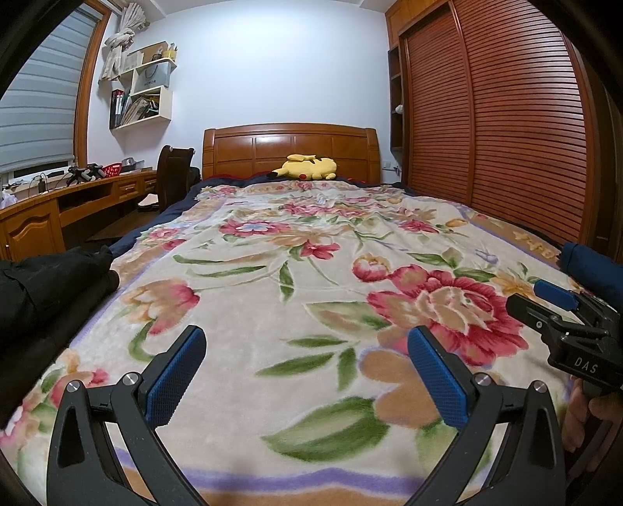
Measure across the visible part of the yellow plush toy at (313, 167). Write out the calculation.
True size ≈ 38.2 cm
Endpoints: (281, 166), (337, 169)
Size in the image = √((337 - 281)² + (169 - 166)²) = 56 px
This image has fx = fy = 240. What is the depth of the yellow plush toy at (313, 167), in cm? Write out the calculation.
Depth = focal length · true size / size in the image = 240 · 38.2 / 56 = 163.7 cm
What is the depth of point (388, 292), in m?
0.34
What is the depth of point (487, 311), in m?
0.28
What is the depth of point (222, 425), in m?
0.15
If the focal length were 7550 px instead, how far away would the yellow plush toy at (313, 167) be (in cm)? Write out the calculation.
Depth = focal length · true size / size in the image = 7550 · 38.2 / 56 = 5150.2 cm
